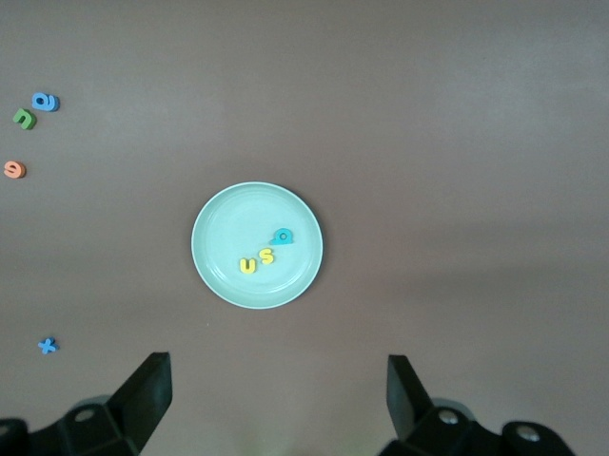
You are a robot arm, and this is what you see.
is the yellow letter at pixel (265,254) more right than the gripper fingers No.
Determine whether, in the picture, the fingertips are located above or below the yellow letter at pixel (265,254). Below.
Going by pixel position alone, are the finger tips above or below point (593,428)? Above.
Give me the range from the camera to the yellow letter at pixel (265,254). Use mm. 574 millimeters.
